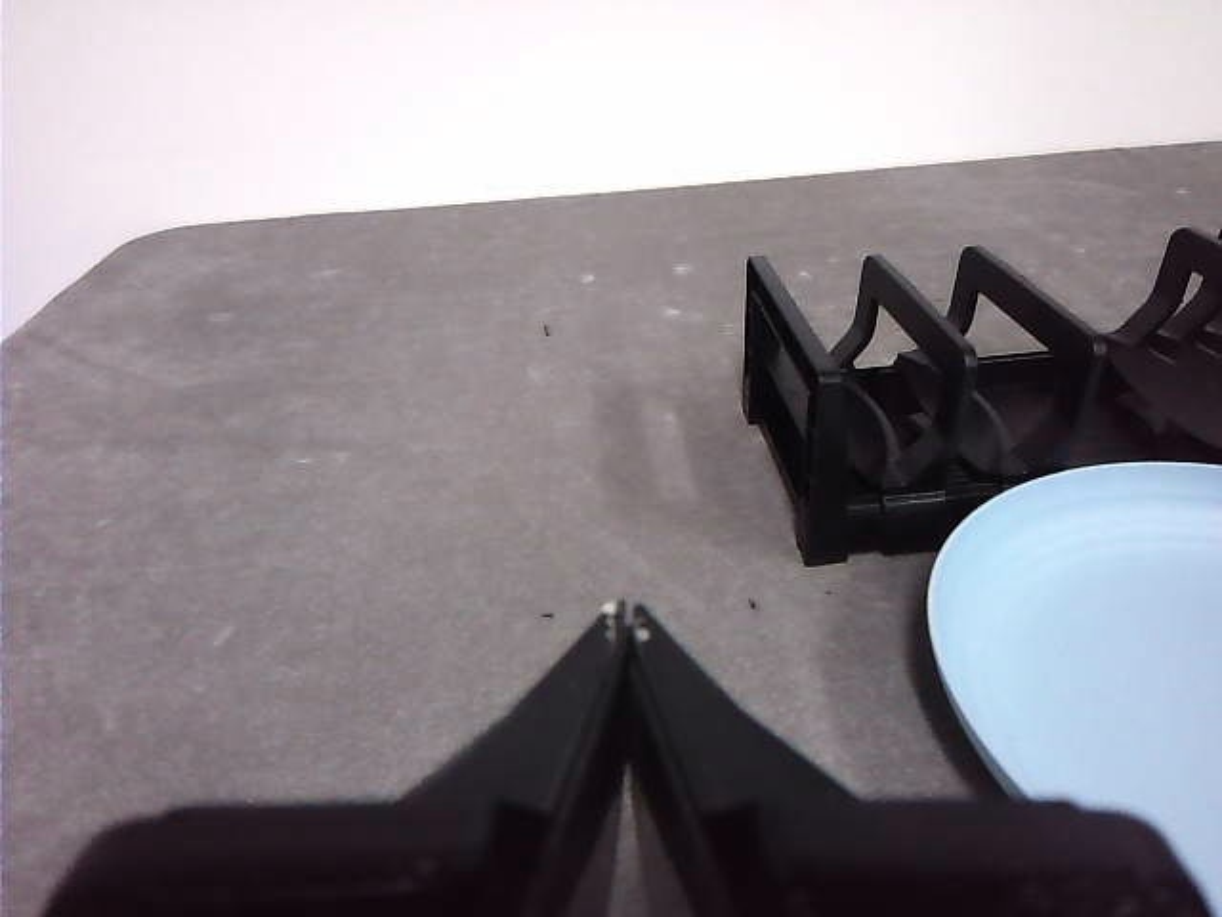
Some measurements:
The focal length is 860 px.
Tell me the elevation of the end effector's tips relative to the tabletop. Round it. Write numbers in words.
twelve centimetres
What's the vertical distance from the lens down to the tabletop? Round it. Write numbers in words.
twenty-one centimetres
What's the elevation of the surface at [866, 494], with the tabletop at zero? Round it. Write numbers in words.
two centimetres
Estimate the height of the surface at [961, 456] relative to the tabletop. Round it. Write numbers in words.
three centimetres
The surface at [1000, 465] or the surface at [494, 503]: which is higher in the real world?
the surface at [1000, 465]
